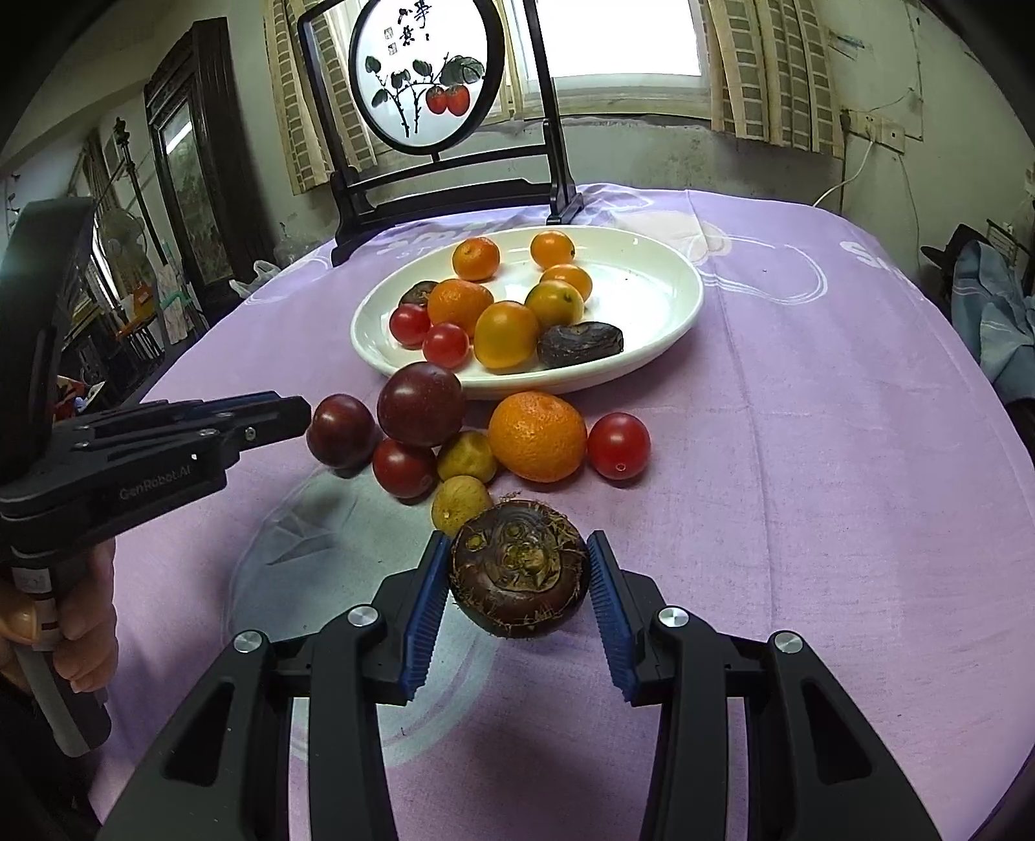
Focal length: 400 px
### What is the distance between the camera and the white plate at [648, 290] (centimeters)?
Somewhere near 28.4 centimeters.

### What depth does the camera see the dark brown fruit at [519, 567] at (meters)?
The camera is 0.102 meters from the dark brown fruit at [519, 567].

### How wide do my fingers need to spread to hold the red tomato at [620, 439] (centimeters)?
It's about 2.7 centimeters across.

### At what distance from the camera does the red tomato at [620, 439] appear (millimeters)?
It's about 165 millimeters away.

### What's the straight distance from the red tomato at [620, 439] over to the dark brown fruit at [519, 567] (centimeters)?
It comes to 8.3 centimeters.

